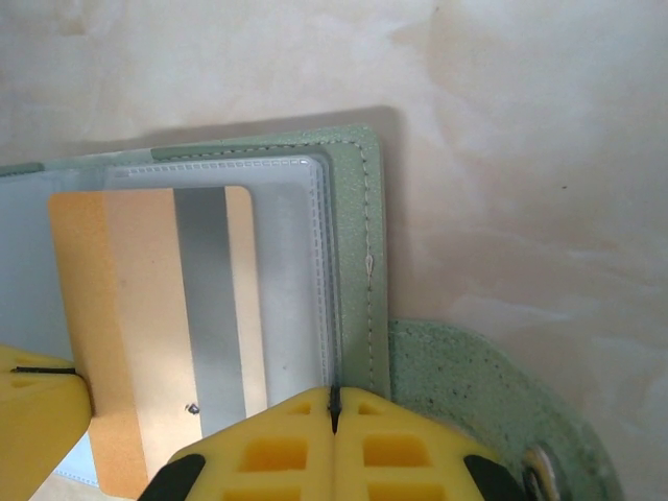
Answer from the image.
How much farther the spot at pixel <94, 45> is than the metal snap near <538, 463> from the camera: 3.0 centimetres.
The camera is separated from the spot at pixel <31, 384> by 9.7 centimetres.
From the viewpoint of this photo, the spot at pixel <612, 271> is 7.4 centimetres away.
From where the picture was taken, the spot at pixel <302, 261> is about 8.9 centimetres away.
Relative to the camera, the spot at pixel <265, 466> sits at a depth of 7.1 centimetres.
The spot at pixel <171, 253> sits 9.6 centimetres from the camera.
